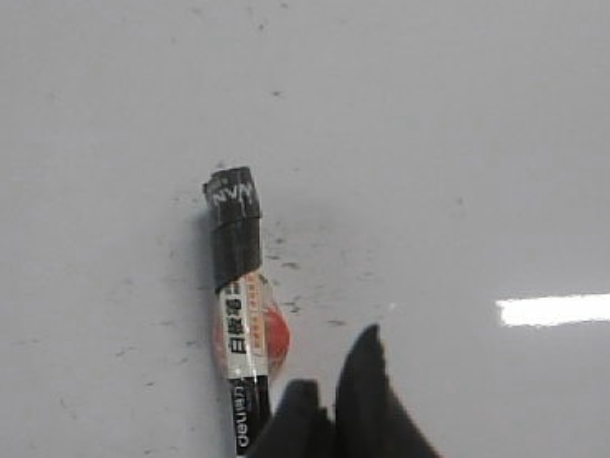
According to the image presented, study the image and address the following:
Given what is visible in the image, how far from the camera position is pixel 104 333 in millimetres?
331

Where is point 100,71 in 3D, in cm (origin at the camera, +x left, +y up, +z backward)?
(8.6, 6.6, -34.9)

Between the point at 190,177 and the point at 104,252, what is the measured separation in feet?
0.152

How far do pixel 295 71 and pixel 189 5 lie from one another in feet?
0.176

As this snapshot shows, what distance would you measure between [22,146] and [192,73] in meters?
0.076

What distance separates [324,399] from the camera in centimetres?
32.6

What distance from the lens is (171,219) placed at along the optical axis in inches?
13.31

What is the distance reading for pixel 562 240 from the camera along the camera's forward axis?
1.095 ft

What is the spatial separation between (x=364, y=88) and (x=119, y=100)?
0.103 meters

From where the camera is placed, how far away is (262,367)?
0.303 metres

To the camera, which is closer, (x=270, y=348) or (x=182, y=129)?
(x=270, y=348)

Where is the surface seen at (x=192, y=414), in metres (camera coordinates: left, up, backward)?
(0.045, -0.074, -0.325)

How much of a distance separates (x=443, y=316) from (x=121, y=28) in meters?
0.182

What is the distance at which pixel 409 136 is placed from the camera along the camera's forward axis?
342 millimetres

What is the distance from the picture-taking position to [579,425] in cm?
31.9

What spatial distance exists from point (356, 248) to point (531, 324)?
78 millimetres

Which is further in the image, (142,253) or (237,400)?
(142,253)

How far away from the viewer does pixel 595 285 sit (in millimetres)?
330

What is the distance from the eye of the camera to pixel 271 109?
34.5 cm

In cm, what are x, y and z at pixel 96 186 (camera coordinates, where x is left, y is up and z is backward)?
(8.6, 1.8, -34.1)

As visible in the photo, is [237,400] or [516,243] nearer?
[237,400]
